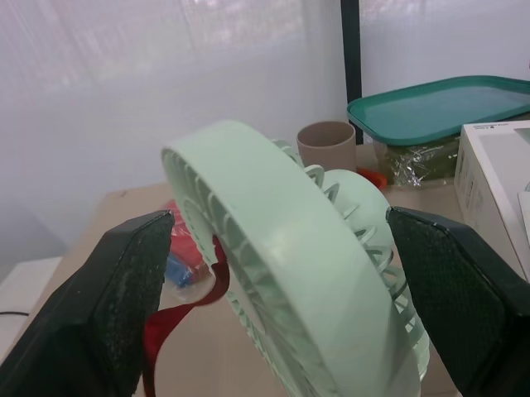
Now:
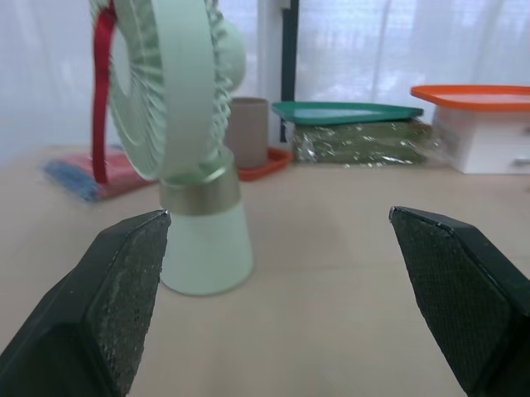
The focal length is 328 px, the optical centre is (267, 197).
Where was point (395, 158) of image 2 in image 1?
hidden
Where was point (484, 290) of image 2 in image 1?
on the gripper
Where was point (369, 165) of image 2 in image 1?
hidden
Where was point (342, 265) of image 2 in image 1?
hidden
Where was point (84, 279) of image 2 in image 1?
on the gripper
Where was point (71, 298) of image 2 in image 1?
on the gripper
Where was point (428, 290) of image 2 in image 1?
on the gripper
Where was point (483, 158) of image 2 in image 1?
out of view
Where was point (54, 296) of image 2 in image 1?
on the gripper
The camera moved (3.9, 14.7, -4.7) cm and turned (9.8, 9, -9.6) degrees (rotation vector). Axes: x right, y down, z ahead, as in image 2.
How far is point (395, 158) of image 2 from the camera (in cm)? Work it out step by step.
In image 1: hidden, so can't triangulate
Estimated depth ≈ 50.4 cm
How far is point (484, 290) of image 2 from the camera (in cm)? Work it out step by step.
In image 1: it moves with the camera, so can't triangulate
Estimated depth ≈ 6.4 cm
